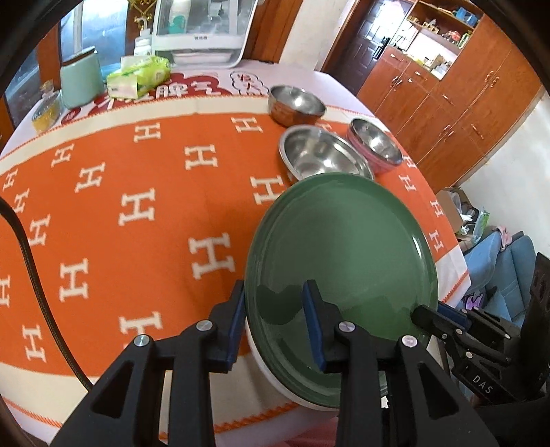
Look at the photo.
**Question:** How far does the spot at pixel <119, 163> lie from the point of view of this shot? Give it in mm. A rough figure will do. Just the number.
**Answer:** 228

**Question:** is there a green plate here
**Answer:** yes

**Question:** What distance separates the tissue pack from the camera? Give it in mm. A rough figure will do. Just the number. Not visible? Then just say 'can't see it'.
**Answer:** 259

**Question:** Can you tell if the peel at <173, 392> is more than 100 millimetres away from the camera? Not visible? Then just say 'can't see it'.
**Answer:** can't see it

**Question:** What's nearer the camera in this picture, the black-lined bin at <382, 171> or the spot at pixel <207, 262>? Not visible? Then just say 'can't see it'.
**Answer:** can't see it

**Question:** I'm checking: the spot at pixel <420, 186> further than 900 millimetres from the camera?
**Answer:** no

